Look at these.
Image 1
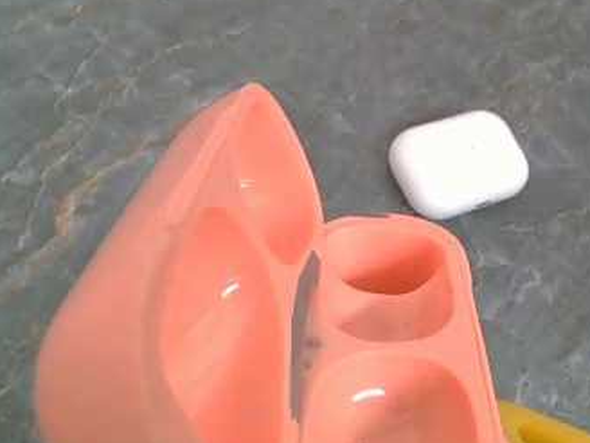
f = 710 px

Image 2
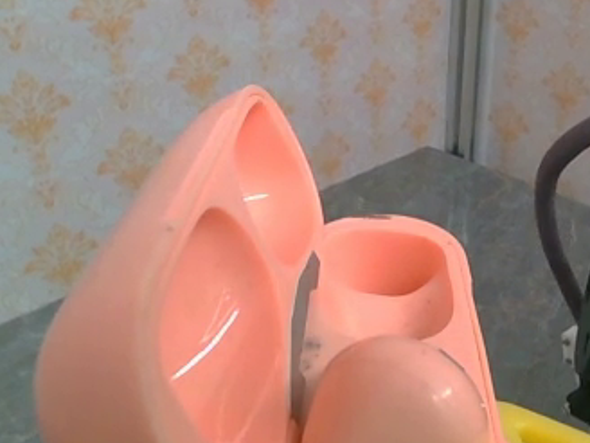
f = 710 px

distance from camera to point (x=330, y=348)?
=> 3.0in
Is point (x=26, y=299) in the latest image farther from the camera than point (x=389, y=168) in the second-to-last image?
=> yes
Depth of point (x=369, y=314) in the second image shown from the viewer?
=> 3.4in
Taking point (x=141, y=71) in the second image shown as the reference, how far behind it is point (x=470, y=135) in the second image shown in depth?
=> 10.3in
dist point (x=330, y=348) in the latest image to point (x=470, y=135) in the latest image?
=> 31.7in
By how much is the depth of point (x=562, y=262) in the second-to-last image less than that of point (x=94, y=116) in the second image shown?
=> 10.5in
